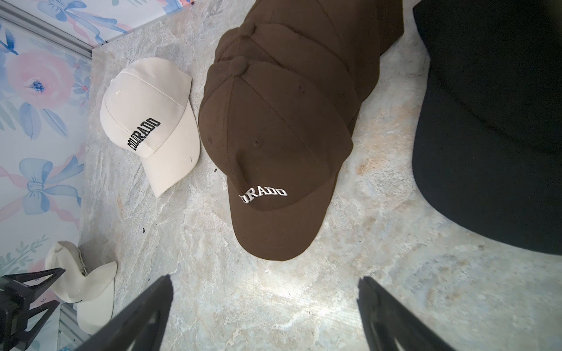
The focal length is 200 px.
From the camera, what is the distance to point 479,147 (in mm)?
191

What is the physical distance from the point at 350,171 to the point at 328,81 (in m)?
0.119

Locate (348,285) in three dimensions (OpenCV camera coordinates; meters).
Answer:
(0.084, 0.129, 0.256)

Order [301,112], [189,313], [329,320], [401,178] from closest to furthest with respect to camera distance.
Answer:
1. [301,112]
2. [401,178]
3. [329,320]
4. [189,313]

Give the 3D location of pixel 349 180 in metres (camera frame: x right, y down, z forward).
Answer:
(0.087, 0.006, 0.261)

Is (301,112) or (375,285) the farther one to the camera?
(301,112)

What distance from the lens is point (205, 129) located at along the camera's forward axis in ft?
0.621

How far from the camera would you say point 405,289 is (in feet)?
0.766

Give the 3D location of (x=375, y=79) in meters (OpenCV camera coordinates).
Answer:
(0.106, -0.102, 0.233)

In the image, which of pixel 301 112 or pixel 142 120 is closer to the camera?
pixel 301 112

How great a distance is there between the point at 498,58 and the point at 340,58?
12.2cm

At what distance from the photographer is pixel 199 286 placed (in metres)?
0.348

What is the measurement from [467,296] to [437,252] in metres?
0.044

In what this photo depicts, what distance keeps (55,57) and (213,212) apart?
0.660 meters

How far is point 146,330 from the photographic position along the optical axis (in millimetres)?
73

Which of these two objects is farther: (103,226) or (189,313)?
(103,226)

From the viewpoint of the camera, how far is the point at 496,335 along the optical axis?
0.205m

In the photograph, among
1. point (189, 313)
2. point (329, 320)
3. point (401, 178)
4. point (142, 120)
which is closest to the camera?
point (401, 178)

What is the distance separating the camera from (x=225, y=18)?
0.349m

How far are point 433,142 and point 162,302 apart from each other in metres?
0.258

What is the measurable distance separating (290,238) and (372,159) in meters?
0.141

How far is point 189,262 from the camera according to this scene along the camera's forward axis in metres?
0.359

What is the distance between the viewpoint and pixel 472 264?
0.214m
